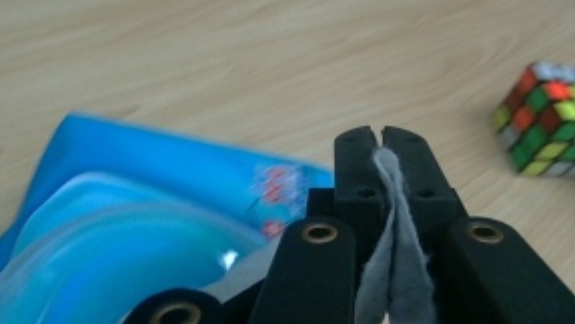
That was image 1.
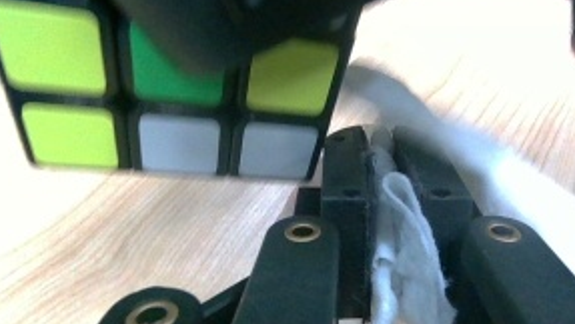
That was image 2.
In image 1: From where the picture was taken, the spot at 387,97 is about 319 millimeters away.
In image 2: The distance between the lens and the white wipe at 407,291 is 91 millimeters.
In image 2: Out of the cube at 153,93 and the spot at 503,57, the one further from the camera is the spot at 503,57.
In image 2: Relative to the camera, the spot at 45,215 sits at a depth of 199 millimeters.
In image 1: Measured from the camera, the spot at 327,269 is 67 millimeters away.
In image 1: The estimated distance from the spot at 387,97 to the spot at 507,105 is 88 millimeters.
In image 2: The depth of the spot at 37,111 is 65 millimeters.
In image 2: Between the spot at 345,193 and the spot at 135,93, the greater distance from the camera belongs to the spot at 345,193.
